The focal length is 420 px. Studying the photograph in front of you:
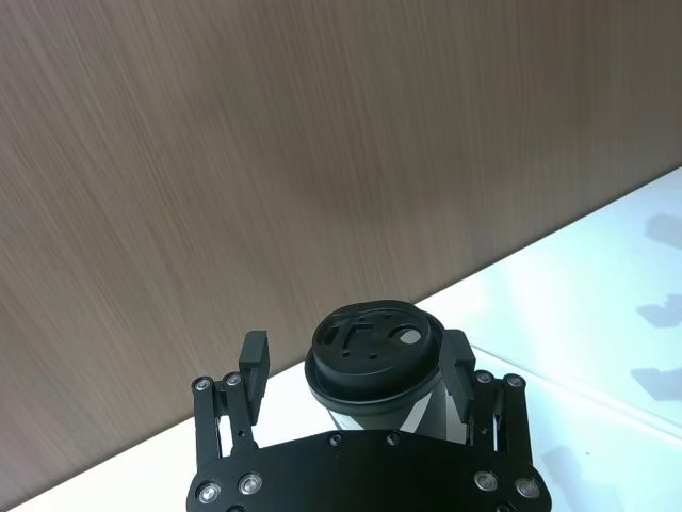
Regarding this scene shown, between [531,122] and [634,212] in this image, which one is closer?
[531,122]

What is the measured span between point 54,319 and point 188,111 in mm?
192

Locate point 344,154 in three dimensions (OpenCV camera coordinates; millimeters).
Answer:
(5, -95, 382)

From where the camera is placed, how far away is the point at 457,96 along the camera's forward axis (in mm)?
413

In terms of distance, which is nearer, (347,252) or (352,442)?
(352,442)

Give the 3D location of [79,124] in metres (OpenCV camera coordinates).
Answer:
(-0.184, -0.094, 0.293)

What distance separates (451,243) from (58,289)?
373mm

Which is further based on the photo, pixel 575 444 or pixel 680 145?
pixel 680 145

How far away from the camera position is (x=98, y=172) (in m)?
0.31

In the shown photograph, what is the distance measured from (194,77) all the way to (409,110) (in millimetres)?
194

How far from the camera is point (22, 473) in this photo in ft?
1.14

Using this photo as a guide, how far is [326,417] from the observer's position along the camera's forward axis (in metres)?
0.35

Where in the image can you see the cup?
(374, 339)

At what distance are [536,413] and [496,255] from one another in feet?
0.77

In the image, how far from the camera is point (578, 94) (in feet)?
1.56

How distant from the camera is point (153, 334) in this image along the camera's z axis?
35.9 cm

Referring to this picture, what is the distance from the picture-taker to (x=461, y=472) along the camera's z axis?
110 mm

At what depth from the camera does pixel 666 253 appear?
0.43 metres
